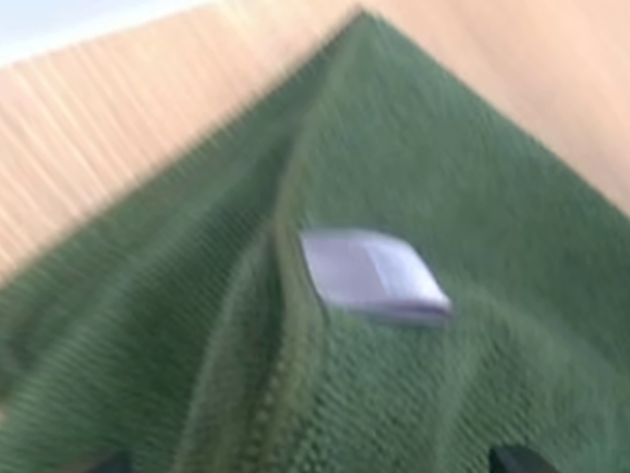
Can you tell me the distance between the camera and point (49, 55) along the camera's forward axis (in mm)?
220

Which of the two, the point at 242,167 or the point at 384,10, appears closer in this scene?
the point at 242,167

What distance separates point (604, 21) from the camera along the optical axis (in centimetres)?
28.6

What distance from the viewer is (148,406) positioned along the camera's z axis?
0.523ft

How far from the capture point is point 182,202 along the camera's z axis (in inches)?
8.28

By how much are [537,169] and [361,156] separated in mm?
52

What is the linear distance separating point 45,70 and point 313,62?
0.079 m

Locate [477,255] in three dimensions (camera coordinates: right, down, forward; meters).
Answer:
(0.044, 0.005, 0.194)

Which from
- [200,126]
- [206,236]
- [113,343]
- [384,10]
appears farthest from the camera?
[384,10]

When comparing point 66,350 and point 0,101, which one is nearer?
point 66,350

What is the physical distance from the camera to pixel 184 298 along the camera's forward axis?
17.5 centimetres

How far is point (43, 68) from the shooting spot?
0.219 m

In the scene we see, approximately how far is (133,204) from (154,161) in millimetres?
15

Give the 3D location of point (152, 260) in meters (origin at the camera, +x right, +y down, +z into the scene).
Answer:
(-0.040, 0.006, 0.187)

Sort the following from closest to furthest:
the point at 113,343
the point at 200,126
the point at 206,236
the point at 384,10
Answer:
the point at 113,343, the point at 206,236, the point at 200,126, the point at 384,10

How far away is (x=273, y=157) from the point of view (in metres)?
0.214

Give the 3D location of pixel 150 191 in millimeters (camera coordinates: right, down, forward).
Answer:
(-46, -12, 214)

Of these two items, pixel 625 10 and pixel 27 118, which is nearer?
pixel 27 118

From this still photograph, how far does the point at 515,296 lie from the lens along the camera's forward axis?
190mm

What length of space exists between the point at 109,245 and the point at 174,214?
19 mm

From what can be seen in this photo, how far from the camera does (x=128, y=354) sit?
165 mm

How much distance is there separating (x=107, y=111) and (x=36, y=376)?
8.3cm

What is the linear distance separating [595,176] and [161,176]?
0.153m
